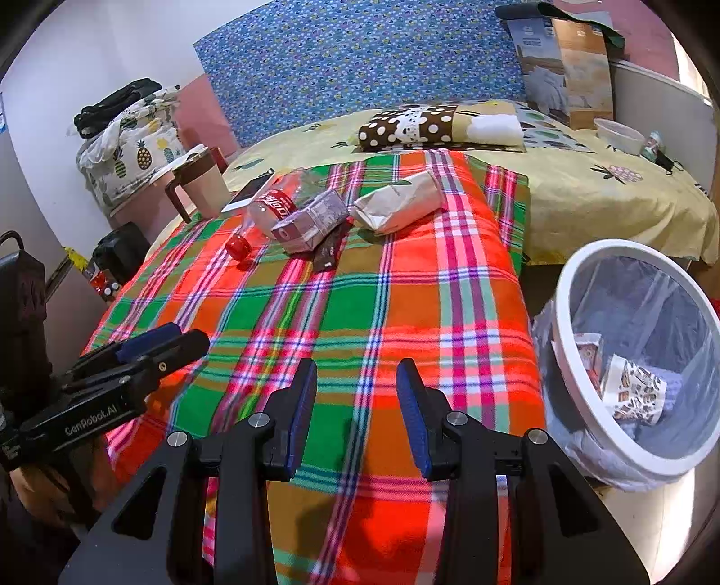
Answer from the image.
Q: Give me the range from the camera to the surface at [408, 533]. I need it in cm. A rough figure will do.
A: 10 cm
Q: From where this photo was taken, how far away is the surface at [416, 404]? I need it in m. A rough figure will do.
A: 0.09 m
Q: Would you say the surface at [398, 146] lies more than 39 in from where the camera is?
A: No
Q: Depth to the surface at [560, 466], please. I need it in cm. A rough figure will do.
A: 5 cm
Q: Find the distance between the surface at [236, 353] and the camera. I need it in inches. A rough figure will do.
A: 9 in
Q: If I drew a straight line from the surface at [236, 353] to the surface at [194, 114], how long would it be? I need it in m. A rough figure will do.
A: 1.74 m
